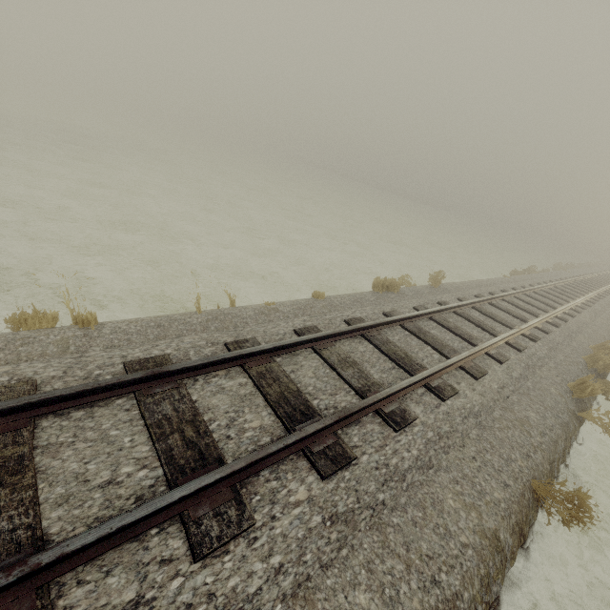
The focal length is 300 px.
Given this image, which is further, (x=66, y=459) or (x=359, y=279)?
(x=359, y=279)

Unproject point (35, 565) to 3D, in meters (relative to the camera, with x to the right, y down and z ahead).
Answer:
(-1.77, 1.71, 2.01)

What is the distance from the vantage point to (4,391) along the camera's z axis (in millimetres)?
3166

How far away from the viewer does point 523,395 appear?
6340 mm

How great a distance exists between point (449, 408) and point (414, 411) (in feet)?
2.51

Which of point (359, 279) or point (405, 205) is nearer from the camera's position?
point (359, 279)

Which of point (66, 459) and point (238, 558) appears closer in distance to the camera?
point (238, 558)

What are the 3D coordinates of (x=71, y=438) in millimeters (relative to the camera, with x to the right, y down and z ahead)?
(-2285, 1313, 2990)

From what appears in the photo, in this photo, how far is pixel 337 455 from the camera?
3.59 meters

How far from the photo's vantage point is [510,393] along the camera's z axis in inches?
245

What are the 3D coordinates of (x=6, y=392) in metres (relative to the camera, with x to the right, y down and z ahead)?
(-3.10, 0.90, 3.16)

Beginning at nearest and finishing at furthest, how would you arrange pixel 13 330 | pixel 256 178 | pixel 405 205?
pixel 13 330
pixel 256 178
pixel 405 205

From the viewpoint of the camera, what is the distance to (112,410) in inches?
133

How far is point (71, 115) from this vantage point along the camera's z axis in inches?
1330

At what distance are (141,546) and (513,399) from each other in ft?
21.5

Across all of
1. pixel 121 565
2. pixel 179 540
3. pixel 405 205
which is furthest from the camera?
pixel 405 205

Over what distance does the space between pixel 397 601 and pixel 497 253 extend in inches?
1366

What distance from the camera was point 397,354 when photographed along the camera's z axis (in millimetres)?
5992

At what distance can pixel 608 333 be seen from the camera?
12.6 metres

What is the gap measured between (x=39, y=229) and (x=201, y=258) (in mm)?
4567
